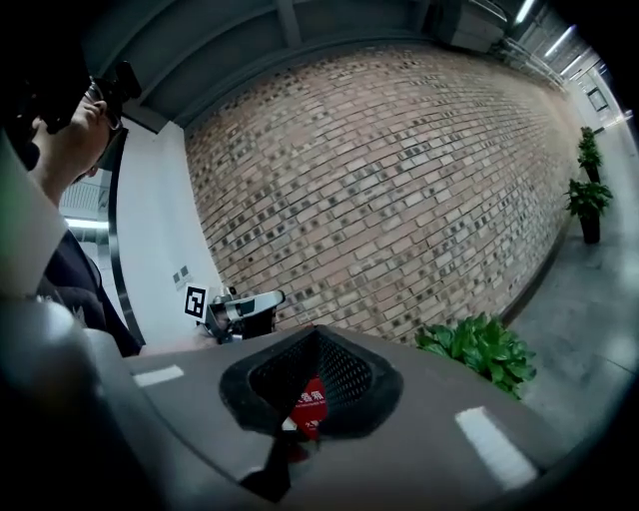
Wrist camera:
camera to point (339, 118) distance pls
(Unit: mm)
about 738 millimetres
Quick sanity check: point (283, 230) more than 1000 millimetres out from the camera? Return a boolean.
false
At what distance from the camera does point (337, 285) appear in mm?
about 763 millimetres
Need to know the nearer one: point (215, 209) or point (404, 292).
point (404, 292)
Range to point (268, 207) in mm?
about 804 millimetres
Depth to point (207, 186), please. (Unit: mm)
about 865 millimetres
